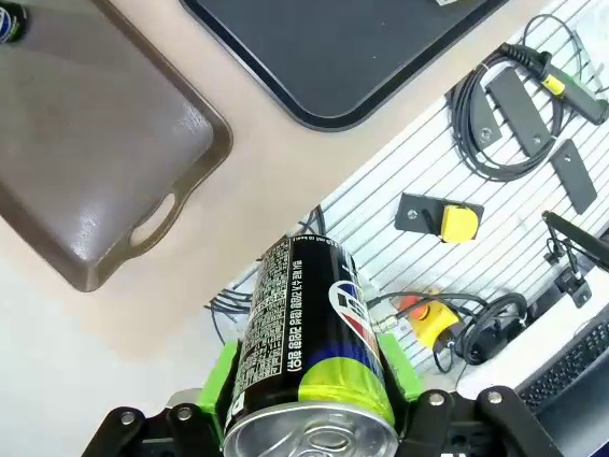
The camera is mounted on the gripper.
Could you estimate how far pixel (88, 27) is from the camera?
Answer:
33.4 cm
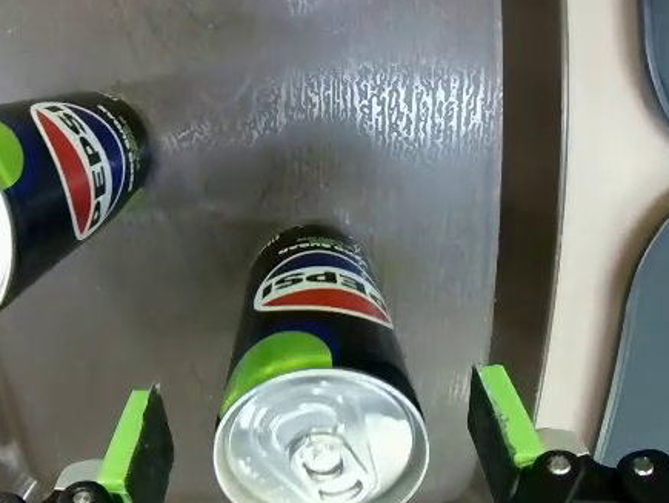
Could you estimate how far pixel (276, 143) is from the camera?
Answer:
21.8 cm
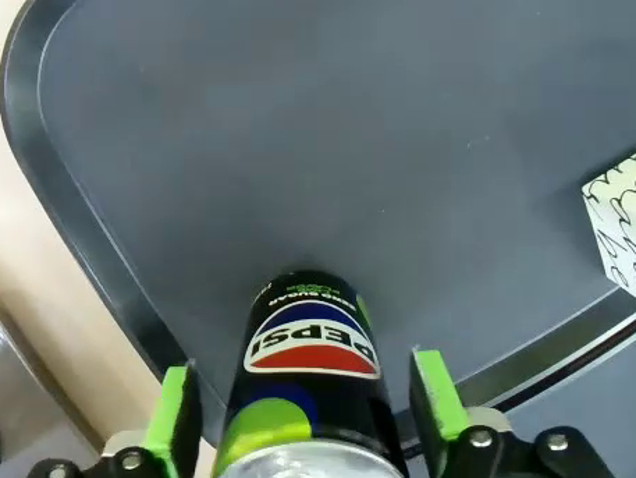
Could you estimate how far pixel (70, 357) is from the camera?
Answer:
22.5 cm
